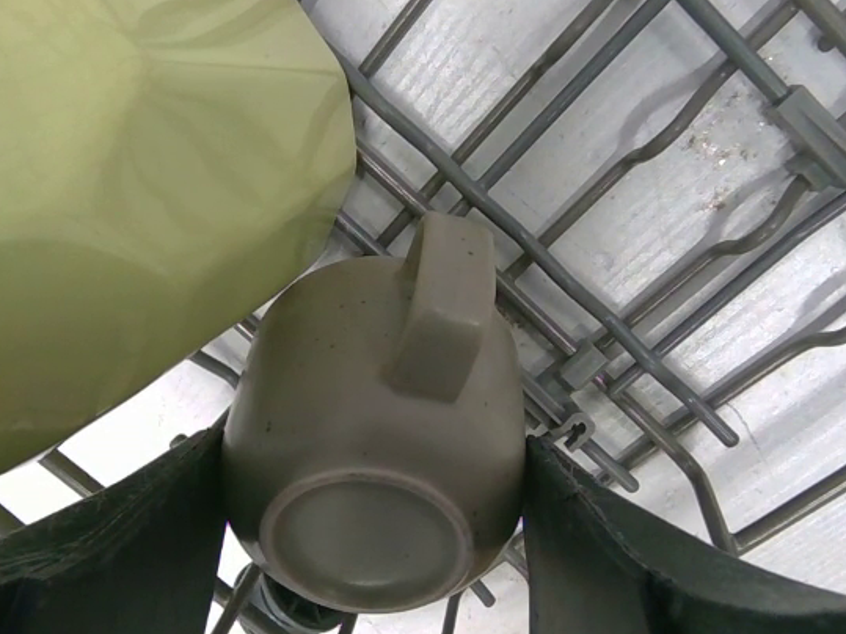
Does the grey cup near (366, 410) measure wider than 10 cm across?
no
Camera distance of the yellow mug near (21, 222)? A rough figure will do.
7 cm
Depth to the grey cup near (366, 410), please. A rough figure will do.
11 cm
